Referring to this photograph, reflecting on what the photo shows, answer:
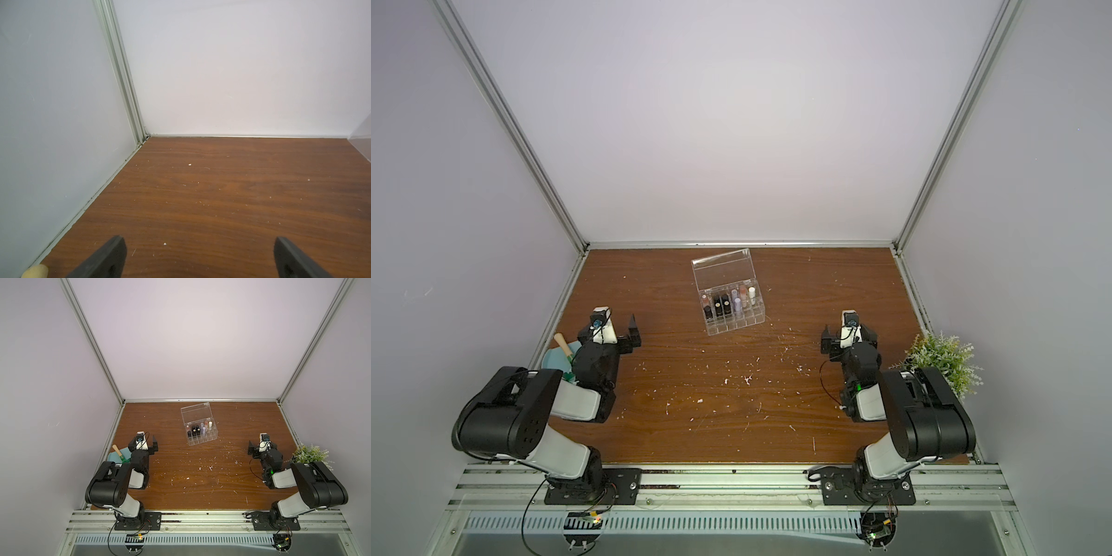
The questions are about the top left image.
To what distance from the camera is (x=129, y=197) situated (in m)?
0.304

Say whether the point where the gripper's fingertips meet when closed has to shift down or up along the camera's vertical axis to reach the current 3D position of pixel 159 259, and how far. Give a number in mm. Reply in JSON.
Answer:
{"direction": "down", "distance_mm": 90}

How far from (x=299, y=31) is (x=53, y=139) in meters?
0.550

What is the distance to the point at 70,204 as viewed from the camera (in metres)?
0.307

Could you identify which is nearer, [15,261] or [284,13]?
[15,261]

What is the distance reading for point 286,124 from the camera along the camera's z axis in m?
0.449

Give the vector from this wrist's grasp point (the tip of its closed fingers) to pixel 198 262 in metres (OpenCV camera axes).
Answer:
(0.009, 0.089, 0.096)

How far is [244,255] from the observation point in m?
0.185

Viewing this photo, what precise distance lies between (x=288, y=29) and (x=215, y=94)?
0.217 m

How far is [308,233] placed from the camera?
0.195 metres

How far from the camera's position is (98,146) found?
379 millimetres

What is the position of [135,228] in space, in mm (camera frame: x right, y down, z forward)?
(-77, 132, 242)

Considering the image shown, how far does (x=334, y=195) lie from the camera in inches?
9.56

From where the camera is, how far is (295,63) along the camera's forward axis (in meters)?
0.387

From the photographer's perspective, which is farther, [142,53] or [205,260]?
[142,53]

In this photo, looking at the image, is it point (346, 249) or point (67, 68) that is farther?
point (67, 68)

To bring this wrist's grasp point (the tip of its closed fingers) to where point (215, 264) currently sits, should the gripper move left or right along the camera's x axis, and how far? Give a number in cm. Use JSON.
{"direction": "right", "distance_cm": 3.1}

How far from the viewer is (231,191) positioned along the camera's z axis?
280 millimetres

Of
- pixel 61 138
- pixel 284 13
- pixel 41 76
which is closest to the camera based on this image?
pixel 41 76

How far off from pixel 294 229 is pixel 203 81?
393 millimetres

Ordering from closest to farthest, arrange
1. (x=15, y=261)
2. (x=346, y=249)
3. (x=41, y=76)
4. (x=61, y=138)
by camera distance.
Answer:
1. (x=346, y=249)
2. (x=15, y=261)
3. (x=41, y=76)
4. (x=61, y=138)

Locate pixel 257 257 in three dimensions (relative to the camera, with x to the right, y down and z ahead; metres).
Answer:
(0.091, 0.140, 0.180)

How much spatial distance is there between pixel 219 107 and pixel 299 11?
26.5 cm

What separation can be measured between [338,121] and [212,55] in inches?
15.46

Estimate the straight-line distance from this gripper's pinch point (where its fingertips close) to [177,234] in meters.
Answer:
0.154

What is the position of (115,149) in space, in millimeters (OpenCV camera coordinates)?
(-184, 27, 428)

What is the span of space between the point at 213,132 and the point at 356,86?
380mm
